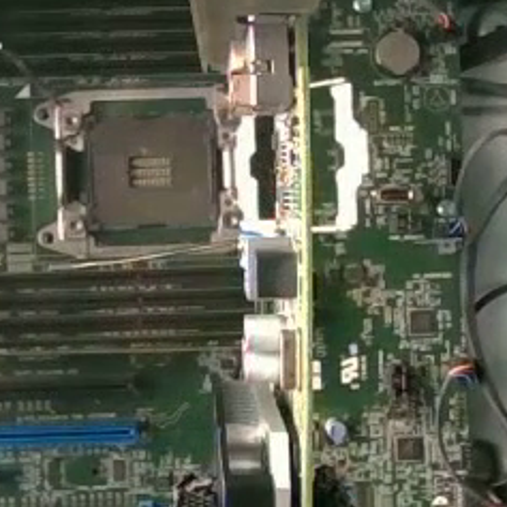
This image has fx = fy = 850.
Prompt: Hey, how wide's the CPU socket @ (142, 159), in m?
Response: Probably around 0.080 m.

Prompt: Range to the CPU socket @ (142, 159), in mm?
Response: The CPU socket @ (142, 159) sits about 381 mm away.

